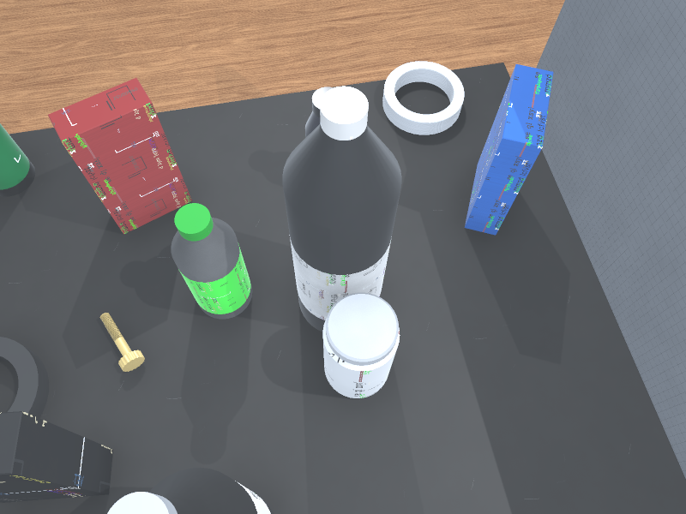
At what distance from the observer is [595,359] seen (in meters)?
0.607

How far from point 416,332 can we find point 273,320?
154mm

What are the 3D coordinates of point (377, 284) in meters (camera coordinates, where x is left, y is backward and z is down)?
(-0.032, -0.537, 0.026)

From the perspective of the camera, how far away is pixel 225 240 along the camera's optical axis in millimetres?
518

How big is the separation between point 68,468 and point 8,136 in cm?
38.5

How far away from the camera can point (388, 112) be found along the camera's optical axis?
0.736 m

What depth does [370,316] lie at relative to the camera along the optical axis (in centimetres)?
48.6

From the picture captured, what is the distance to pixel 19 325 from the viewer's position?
2.010ft

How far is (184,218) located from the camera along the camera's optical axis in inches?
19.16

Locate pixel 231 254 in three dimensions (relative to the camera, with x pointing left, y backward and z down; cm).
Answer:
(10.2, -52.4, -0.2)

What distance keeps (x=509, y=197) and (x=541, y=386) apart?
7.79 inches

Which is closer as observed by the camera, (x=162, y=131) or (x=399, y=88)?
(x=162, y=131)

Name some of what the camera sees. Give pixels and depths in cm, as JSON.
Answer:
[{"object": "jar", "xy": [359, 344], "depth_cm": 47.5}, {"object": "bolt", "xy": [128, 355], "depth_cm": 57.6}, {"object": "box", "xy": [49, 461], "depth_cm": 42.8}]

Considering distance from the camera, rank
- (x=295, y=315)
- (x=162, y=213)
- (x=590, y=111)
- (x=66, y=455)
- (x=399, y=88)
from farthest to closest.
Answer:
1. (x=399, y=88)
2. (x=590, y=111)
3. (x=162, y=213)
4. (x=295, y=315)
5. (x=66, y=455)

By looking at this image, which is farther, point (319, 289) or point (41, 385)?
point (41, 385)

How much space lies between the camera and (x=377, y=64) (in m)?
1.678

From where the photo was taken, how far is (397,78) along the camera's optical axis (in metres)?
0.744

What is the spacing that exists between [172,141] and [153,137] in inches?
6.32
